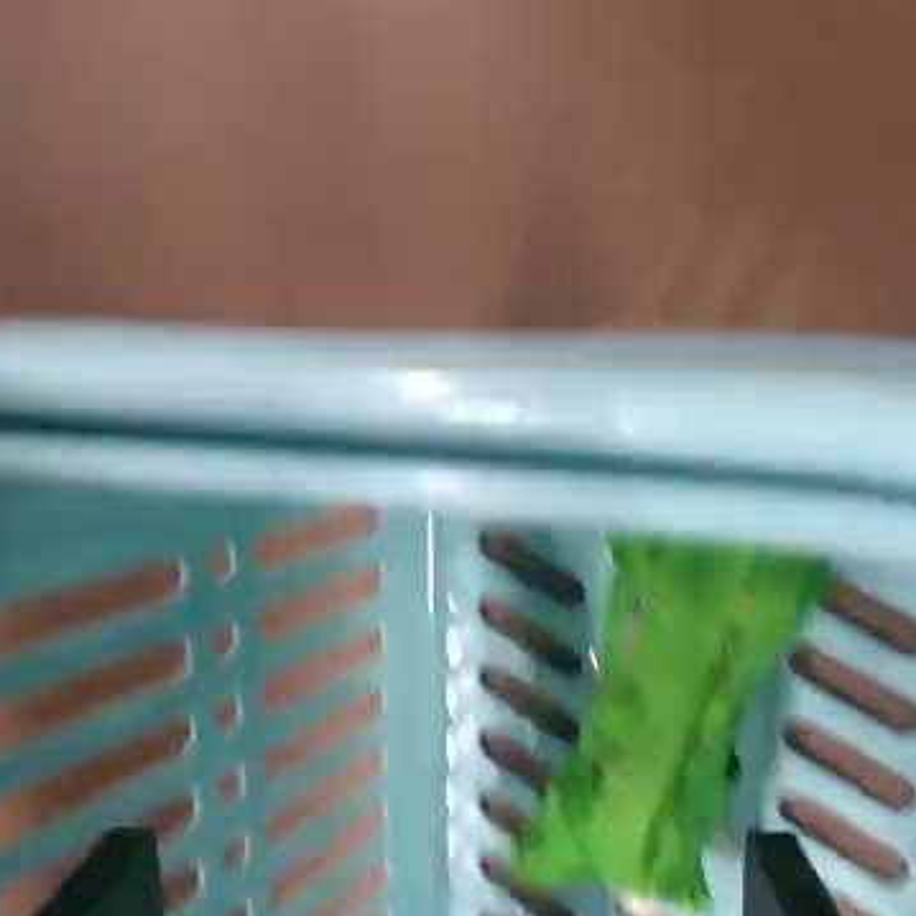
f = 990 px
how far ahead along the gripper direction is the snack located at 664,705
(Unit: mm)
94 mm more.
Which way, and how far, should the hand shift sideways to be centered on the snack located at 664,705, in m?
My estimate is 0.046 m to the right.
